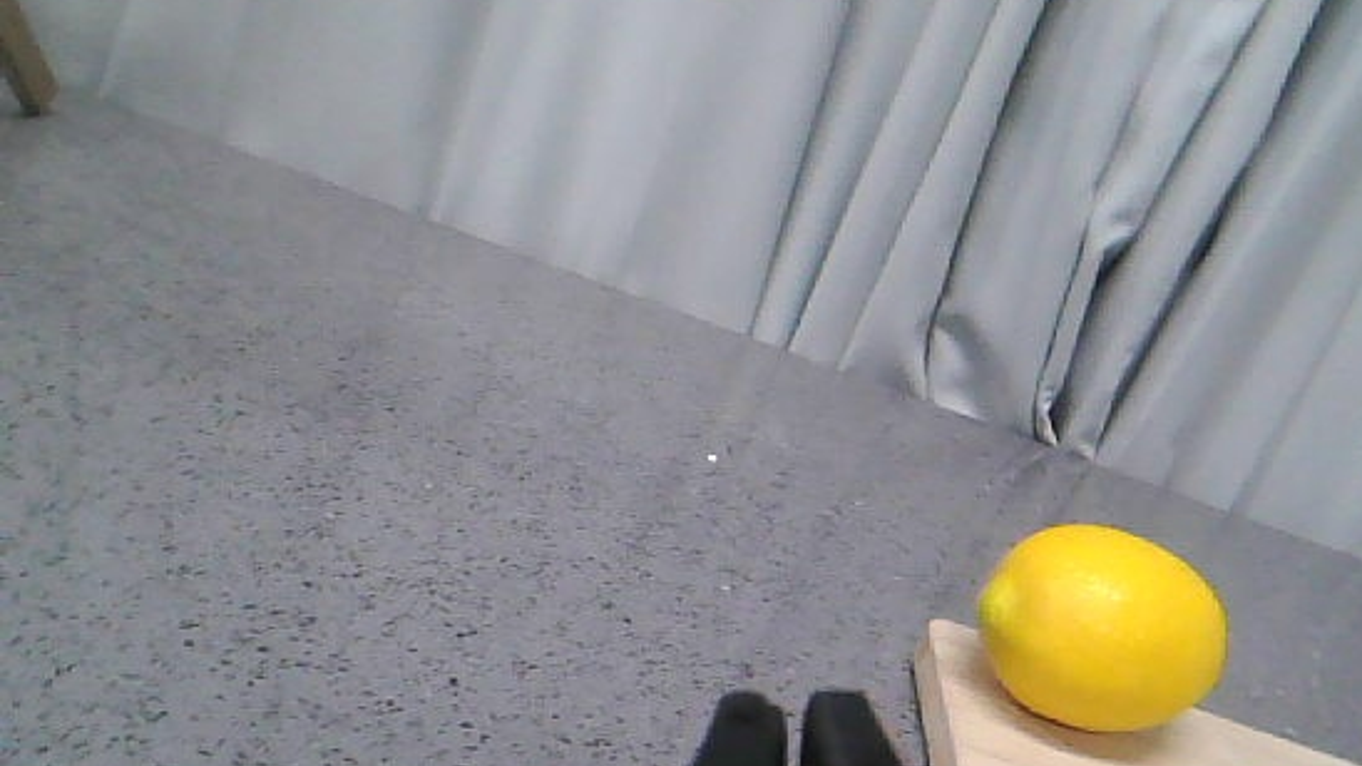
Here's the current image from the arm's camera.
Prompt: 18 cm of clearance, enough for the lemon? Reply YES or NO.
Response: YES

